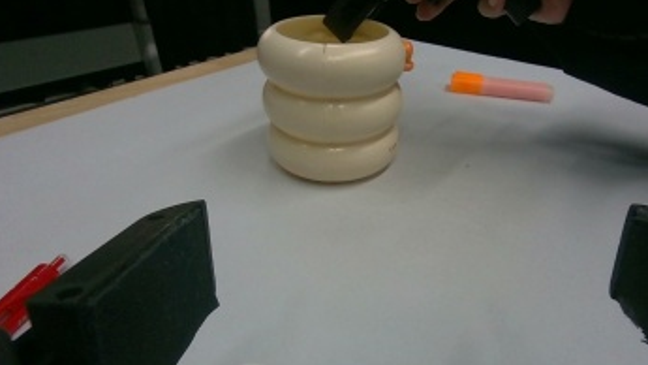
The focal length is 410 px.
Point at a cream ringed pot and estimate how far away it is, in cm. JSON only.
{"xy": [331, 89], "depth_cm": 25.7}
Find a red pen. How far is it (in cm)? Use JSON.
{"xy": [6, 315], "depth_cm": 18.5}
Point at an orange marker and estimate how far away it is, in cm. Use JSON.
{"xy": [468, 83], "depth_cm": 46.4}
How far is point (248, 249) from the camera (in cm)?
24.1
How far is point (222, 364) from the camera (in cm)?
18.0
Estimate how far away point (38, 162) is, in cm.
30.8
